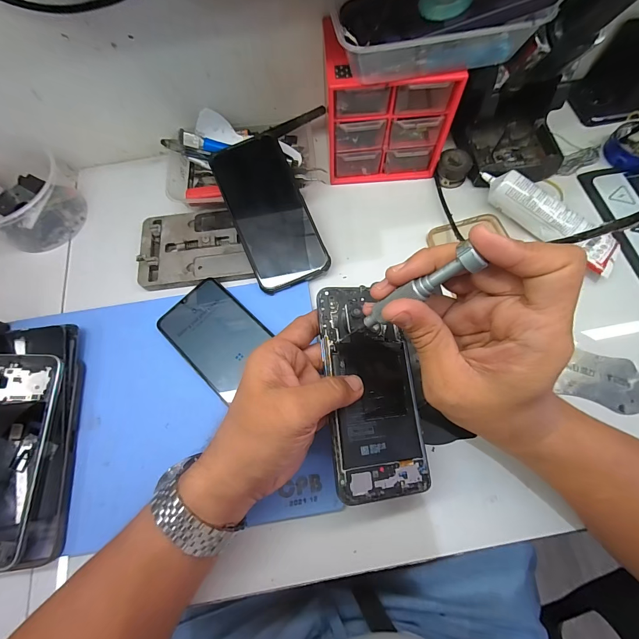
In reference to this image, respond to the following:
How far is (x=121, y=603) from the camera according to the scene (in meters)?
0.200

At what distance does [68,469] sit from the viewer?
0.945 feet

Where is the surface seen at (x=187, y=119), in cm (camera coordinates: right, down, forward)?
(-15.8, -23.9, 39.5)

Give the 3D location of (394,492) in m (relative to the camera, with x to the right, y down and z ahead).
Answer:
(0.054, 0.124, 0.238)

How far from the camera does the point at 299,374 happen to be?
9.67 inches

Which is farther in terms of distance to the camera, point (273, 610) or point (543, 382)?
point (273, 610)

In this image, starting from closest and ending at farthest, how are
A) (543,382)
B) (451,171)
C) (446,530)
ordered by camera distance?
(543,382)
(446,530)
(451,171)

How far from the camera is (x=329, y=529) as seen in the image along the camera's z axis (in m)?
0.279

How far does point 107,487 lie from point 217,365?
137 mm

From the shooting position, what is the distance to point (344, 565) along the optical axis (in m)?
0.270

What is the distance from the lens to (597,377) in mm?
307

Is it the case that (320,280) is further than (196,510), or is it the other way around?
(320,280)

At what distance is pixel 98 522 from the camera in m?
0.278

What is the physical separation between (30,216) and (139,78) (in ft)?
0.650

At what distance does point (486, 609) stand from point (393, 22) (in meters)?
0.599

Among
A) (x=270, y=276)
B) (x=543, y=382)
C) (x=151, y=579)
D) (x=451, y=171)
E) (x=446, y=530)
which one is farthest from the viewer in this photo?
(x=451, y=171)

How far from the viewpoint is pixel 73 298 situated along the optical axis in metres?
0.368

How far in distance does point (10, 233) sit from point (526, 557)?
717mm

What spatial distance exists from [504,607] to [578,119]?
590 mm

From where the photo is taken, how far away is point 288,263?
1.120 ft

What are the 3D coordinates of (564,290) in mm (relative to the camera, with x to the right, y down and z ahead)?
(116, -14, 158)

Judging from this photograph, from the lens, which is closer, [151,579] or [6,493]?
[151,579]

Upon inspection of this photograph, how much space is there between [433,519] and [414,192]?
0.340 meters
